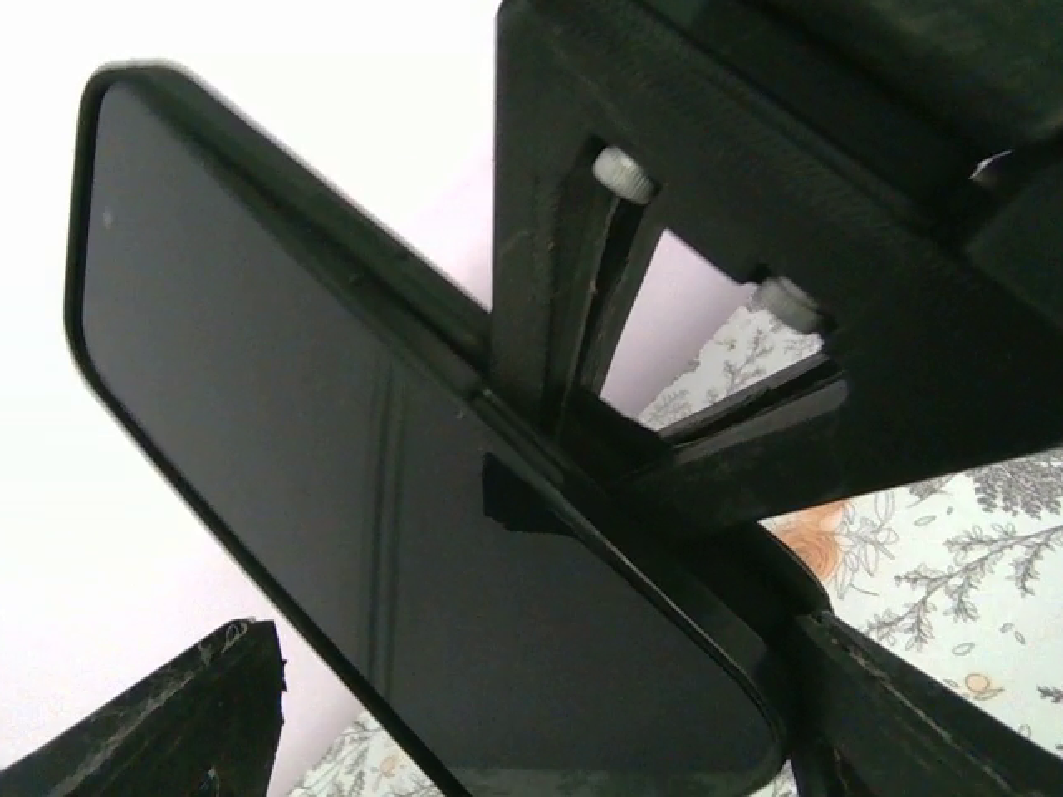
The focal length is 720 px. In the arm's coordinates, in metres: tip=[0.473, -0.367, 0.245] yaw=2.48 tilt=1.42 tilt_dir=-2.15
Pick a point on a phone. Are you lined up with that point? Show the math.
Phone: pixel (278, 341)
Going straight down, the gripper lands at: (588, 716)
Gap right in the picture ≈ -0.021 m
Gap up in the picture ≈ 0.041 m
Picture right, in the arm's axes = (cos(yaw), sin(yaw)) = (cos(2.48), sin(2.48)) = (-0.789, 0.614)
Picture up, in the arm's axes = (-sin(yaw), cos(yaw)) = (-0.614, -0.789)
Move = gap right × picture right + gap up × picture up = -0.021 × (-0.789, 0.614) + 0.041 × (-0.614, -0.789) = (-0.009, -0.045) m
Goal = tip + move = (0.473, -0.367) + (-0.009, -0.045) = (0.464, -0.412) m
Length of the move = √((-0.009)² + (-0.045)²) = 0.046 m
Lined up (within 0.02 m)? 0.046 ≥ 0.02, so no
